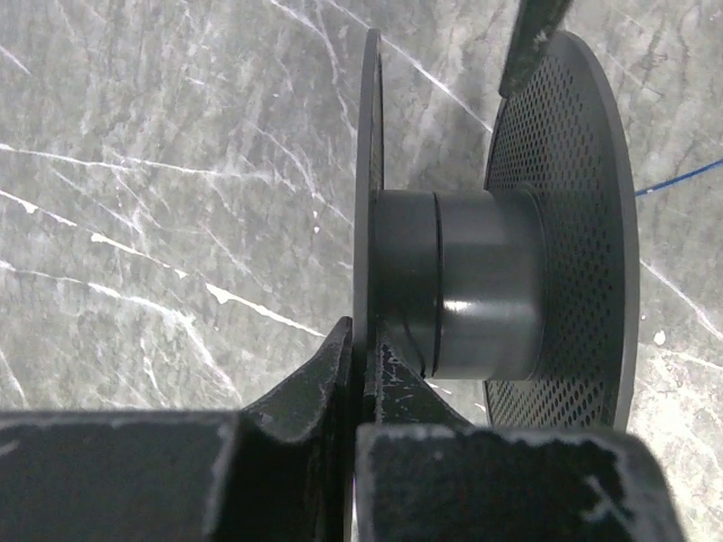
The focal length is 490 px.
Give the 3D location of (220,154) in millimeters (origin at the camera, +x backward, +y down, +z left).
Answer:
(-361, -85, 102)

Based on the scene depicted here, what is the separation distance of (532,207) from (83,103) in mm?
374

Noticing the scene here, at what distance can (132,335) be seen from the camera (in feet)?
1.310

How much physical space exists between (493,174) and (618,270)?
11.7cm

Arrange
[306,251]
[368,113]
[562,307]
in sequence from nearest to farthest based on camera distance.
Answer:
[368,113], [562,307], [306,251]

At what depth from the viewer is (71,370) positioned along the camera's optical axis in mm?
422

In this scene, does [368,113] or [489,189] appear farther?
[489,189]

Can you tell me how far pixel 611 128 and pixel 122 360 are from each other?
0.398 metres

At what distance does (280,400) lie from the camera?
8.9cm

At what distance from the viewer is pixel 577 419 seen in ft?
0.449

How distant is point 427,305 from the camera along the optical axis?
172 mm

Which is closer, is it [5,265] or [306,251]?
[306,251]

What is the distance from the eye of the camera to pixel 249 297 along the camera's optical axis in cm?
36.3

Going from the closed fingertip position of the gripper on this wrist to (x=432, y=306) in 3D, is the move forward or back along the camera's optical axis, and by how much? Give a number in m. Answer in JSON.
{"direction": "forward", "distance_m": 0.023}

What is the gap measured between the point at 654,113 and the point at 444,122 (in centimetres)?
12.2

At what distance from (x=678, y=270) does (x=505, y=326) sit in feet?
0.553

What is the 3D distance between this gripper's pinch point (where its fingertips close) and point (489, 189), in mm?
115

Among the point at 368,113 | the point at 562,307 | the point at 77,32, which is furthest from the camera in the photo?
the point at 77,32

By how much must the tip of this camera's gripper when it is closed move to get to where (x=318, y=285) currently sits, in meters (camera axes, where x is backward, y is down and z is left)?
(-0.196, -0.008, 0.032)

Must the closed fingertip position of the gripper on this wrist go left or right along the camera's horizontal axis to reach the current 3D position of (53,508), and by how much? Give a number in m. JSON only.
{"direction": "left", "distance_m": 0.021}

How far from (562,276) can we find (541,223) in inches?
1.06

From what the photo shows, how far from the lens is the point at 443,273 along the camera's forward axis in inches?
6.79

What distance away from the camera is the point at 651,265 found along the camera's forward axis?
27.7cm

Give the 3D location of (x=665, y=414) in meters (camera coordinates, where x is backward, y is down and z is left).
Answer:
(-0.280, 0.086, -0.183)

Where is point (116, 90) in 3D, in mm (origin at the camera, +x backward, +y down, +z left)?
(-385, -139, 188)

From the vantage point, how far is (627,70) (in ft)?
0.895

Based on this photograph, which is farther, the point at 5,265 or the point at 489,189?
the point at 5,265
